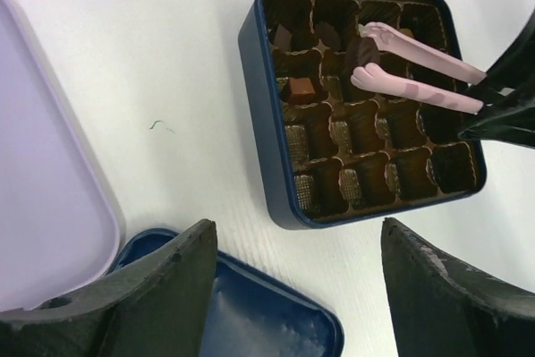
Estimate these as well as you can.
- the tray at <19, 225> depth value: 25 centimetres.
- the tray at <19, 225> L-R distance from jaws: Left 18 centimetres.
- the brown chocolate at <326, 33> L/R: Right.
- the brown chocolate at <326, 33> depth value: 33 centimetres.
